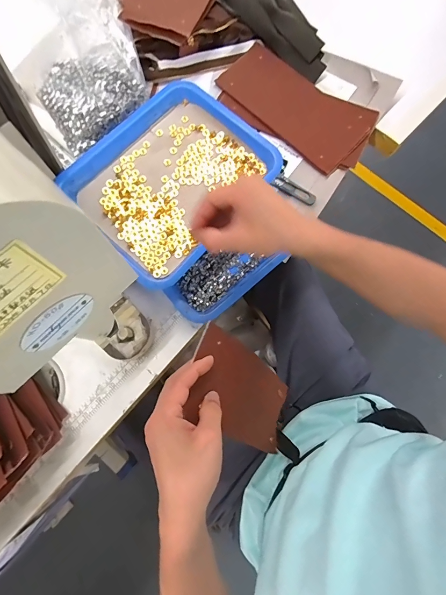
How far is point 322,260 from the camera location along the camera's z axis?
1.141 ft

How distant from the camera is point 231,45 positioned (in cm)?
54.4

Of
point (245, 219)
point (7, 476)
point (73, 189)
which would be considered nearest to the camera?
point (245, 219)

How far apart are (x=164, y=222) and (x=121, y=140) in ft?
0.467

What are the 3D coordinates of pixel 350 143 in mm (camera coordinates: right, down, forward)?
(208, -251, 524)

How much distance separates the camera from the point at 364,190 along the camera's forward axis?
4.281 ft

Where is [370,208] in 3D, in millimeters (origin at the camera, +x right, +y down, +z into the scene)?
(609, -367, 1326)

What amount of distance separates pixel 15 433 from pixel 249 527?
0.369m

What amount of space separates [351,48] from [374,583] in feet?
4.029

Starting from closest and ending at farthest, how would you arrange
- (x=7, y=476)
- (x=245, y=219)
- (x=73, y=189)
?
(x=245, y=219), (x=7, y=476), (x=73, y=189)

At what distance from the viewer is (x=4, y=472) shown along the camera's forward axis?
364mm

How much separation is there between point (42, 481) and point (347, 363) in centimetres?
52.4

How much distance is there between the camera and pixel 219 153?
498 millimetres

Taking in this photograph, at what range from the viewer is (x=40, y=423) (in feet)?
1.353

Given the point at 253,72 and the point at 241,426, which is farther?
the point at 253,72

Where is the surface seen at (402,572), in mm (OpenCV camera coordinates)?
(118, 181, 212)

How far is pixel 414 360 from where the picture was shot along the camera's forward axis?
1.906 ft

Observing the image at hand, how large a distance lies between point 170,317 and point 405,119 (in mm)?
1157

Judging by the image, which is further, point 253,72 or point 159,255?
point 253,72

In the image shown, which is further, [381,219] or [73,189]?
[381,219]

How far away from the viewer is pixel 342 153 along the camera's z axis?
1.719 ft

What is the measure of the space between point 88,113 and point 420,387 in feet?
2.345

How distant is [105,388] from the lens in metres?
0.453
